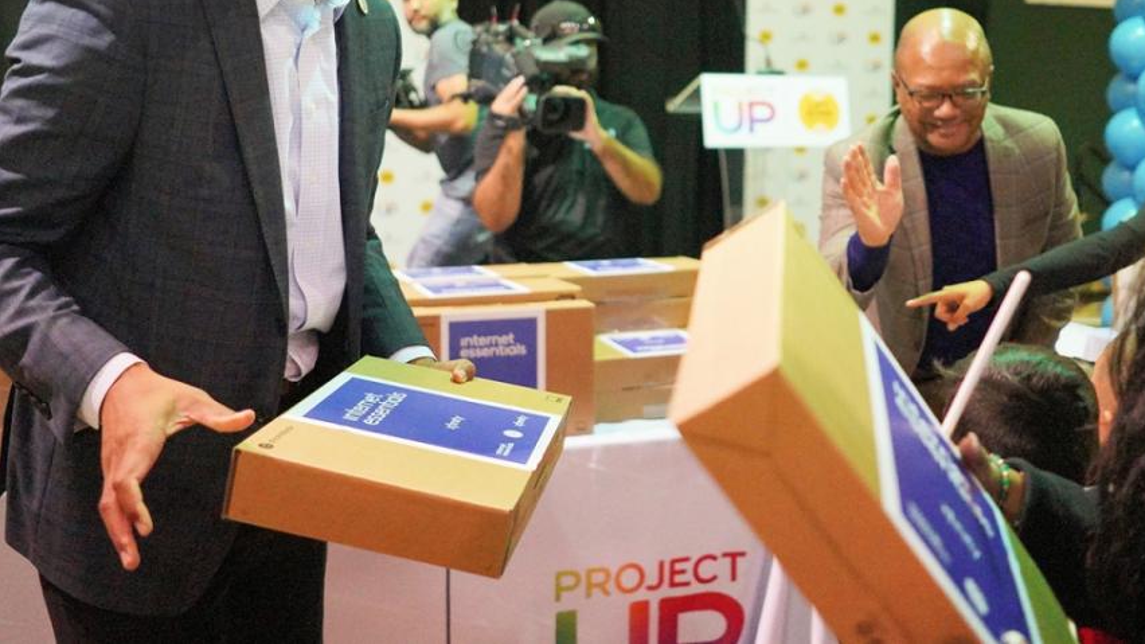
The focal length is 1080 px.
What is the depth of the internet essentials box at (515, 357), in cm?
221.7
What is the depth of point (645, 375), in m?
2.363
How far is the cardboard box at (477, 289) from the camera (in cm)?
235.4
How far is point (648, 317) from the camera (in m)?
2.656
